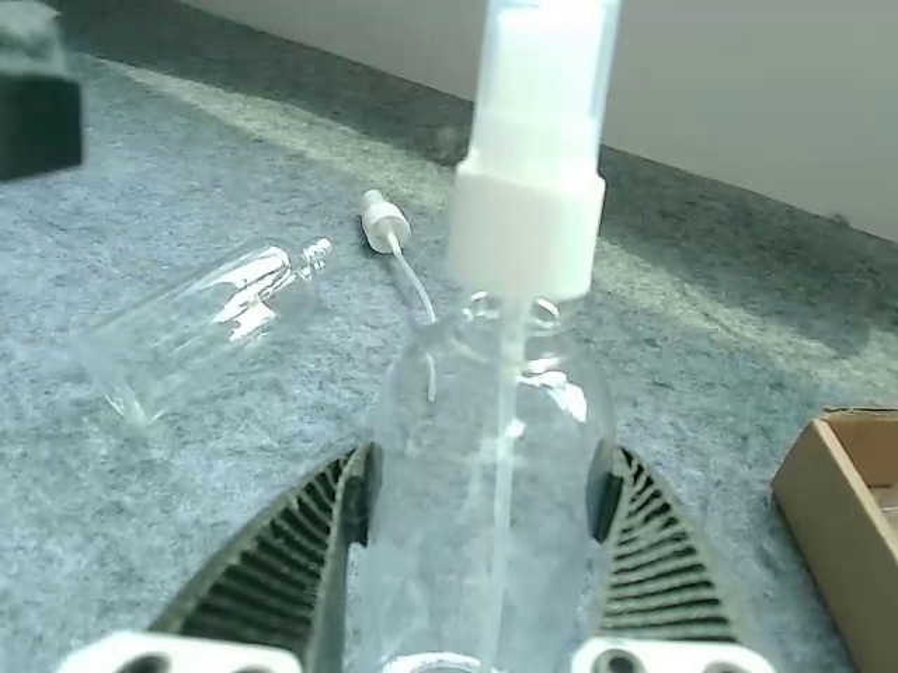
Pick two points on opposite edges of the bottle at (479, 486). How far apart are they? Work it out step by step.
Physical span ≈ 3.8 cm
Endpoints: (372, 478), (599, 495)
Apparent span = √((599 - 372)² + (495 - 478)²) = 228 px
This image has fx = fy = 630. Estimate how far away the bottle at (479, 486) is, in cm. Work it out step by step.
Distance from the camera = focal length × physical span / apparent span = 630 × 3.8 / 228 = 10.5 cm
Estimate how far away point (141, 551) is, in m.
0.207
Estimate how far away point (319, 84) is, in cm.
49.0
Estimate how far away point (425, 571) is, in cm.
10.5
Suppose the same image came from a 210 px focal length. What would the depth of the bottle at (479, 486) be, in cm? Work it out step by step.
Distance from the camera = focal length × physical span / apparent span = 210 × 3.8 / 228 = 3.5 cm
